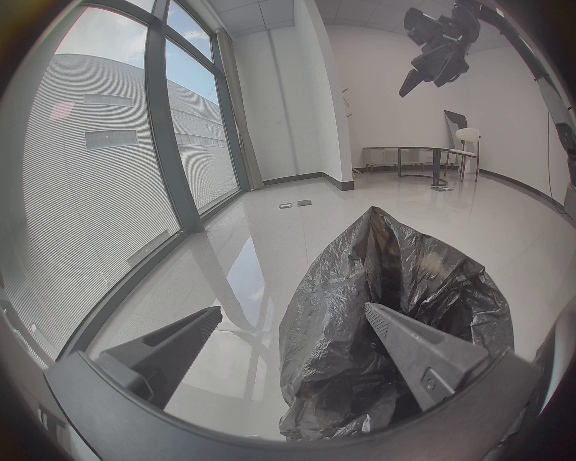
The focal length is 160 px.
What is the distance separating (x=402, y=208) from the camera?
920mm

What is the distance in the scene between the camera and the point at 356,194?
1356 mm

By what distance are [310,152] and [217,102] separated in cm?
169.0

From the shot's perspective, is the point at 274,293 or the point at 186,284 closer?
the point at 274,293

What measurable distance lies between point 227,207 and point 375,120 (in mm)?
2695

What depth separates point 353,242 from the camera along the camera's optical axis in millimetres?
147

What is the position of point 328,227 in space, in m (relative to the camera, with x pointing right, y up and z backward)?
(0.229, 0.021, -0.858)

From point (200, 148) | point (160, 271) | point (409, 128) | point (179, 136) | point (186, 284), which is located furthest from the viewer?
point (409, 128)

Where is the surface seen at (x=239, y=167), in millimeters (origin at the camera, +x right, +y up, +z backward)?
(-750, 1003, -2285)

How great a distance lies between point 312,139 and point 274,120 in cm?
70.2

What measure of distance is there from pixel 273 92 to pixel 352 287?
2.971 metres

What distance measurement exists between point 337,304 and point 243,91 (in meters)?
3.086

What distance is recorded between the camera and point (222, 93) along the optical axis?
175.5cm

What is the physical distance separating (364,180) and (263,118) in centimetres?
186.0

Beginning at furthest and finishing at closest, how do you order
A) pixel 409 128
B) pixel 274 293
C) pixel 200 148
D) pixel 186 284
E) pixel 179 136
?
pixel 409 128
pixel 200 148
pixel 179 136
pixel 186 284
pixel 274 293

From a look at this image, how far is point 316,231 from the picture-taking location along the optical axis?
83.3 centimetres

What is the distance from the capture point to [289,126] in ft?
7.396

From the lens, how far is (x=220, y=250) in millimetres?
818

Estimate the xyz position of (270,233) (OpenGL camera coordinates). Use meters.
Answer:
(-0.099, -0.015, -0.916)

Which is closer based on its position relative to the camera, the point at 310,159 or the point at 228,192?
the point at 228,192

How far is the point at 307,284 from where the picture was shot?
138mm

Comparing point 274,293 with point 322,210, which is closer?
point 274,293

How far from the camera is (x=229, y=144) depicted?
212.1 cm
